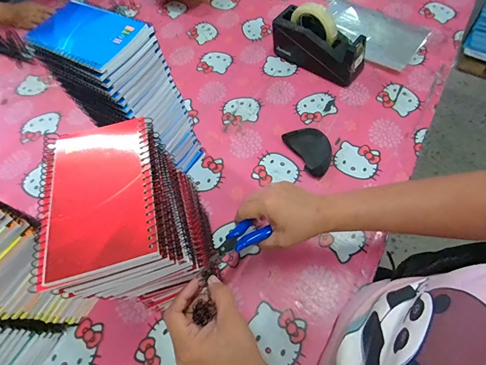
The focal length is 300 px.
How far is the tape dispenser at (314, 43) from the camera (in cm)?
66.2
